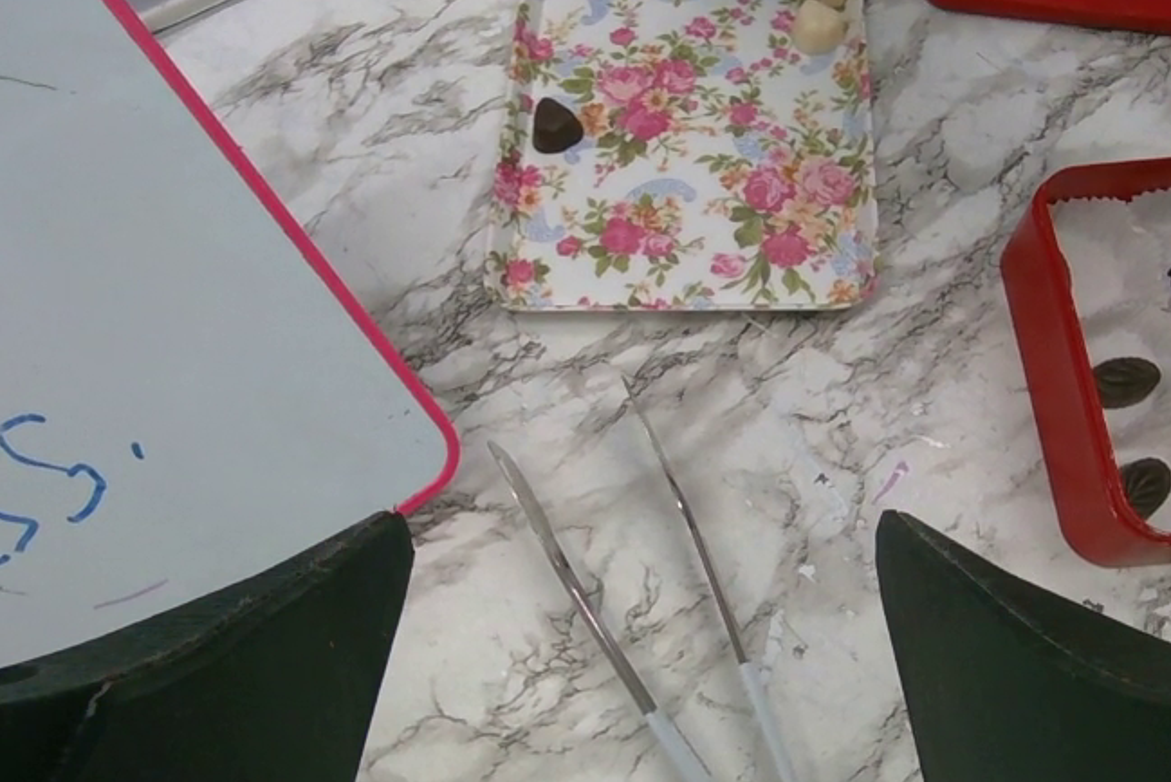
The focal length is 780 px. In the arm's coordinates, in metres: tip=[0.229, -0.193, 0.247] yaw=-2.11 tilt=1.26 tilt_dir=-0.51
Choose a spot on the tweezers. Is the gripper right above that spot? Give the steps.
Tweezers: at (583, 593)
Where the gripper would land: (699, 659)
Gap right in the picture ≈ -0.053 m
Gap up in the picture ≈ 0.028 m
Picture right, in the arm's axes = (cos(yaw), sin(yaw)) = (cos(-2.11), sin(-2.11)) = (-0.513, -0.858)
Picture up, in the arm's axes = (-sin(yaw), cos(yaw)) = (0.858, -0.513)
Move = gap right × picture right + gap up × picture up = -0.053 × (-0.513, -0.858) + 0.028 × (0.858, -0.513) = (0.051, 0.031) m
New position = tip + move = (0.229, -0.193) + (0.051, 0.031) = (0.280, -0.162) m
Length of the move = √(0.051² + 0.031²) = 0.060 m
Lined up (within 0.02 m)? 0.060 ≥ 0.02, so no
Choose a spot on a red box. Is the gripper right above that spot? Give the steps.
Red box: at (1052, 387)
Where the gripper would land: (699, 659)
Gap right in the picture ≈ 0.170 m
Gap up in the picture ≈ 0.118 m
Picture right, in the arm's axes = (cos(yaw), sin(yaw)) = (cos(-2.11), sin(-2.11)) = (-0.513, -0.858)
Picture up, in the arm's axes = (-sin(yaw), cos(yaw)) = (0.858, -0.513)
Move = gap right × picture right + gap up × picture up = 0.170 × (-0.513, -0.858) + 0.118 × (0.858, -0.513) = (0.014, -0.206) m
New position = tip + move = (0.229, -0.193) + (0.014, -0.206) = (0.243, -0.399) m
Length of the move = √(0.014² + (-0.206)²) = 0.206 m
Lined up (within 0.02 m)? 0.206 ≥ 0.02, so no
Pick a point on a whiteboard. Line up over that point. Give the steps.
Whiteboard: at (123, 259)
Where the gripper would land: (699, 659)
Gap right in the picture ≈ -0.209 m
Gap up in the picture ≈ 0.131 m
Picture right, in the arm's axes = (cos(yaw), sin(yaw)) = (cos(-2.11), sin(-2.11)) = (-0.513, -0.858)
Picture up, in the arm's axes = (-sin(yaw), cos(yaw)) = (0.858, -0.513)
Move = gap right × picture right + gap up × picture up = -0.209 × (-0.513, -0.858) + 0.131 × (0.858, -0.513) = (0.220, 0.112) m
New position = tip + move = (0.229, -0.193) + (0.220, 0.112) = (0.449, -0.081) m
Length of the move = √(0.220² + 0.112²) = 0.247 m
Already lined up (within 0.02 m)? 0.247 ≥ 0.02, so no
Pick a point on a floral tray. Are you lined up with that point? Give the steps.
Floral tray: at (702, 259)
Where the gripper would land: (699, 659)
Gap right in the picture ≈ 0.005 m
Gap up in the picture ≈ 0.212 m
Picture right, in the arm's axes = (cos(yaw), sin(yaw)) = (cos(-2.11), sin(-2.11)) = (-0.513, -0.858)
Picture up, in the arm's axes = (-sin(yaw), cos(yaw)) = (0.858, -0.513)
Move = gap right × picture right + gap up × picture up = 0.005 × (-0.513, -0.858) + 0.212 × (0.858, -0.513) = (0.179, -0.113) m
New position = tip + move = (0.229, -0.193) + (0.179, -0.113) = (0.408, -0.306) m
Length of the move = √(0.179² + (-0.113)²) = 0.212 m
Lined up (within 0.02 m)? 0.212 ≥ 0.02, so no
